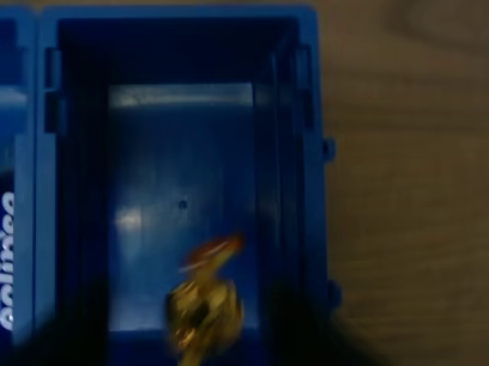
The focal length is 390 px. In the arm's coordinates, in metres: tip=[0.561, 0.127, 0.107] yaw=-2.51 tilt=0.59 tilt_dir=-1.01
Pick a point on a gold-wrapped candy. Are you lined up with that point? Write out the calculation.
Gold-wrapped candy: at (204, 300)
Where the gripper would land: (185, 230)
Offset right in the image: about 0.008 m
Offset up in the image: about -0.027 m
Image right, in the arm's axes = (cos(yaw), sin(yaw)) = (cos(-2.51), sin(-2.51)) = (-0.807, -0.590)
Image up, in the arm's axes = (-sin(yaw), cos(yaw)) = (0.590, -0.807)
Move = offset right * image right + offset up * image up = 0.008 * (-0.807, -0.590) + (-0.027) * (0.590, -0.807) = (-0.022, 0.017) m
Goal = tip + move = (0.561, 0.127) + (-0.022, 0.017) = (0.539, 0.144) m
Distance to move = sqrt((-0.022)^2 + 0.017^2) = 0.028 m
Lined up (within 0.02 m)? 0.028 >= 0.02, so no
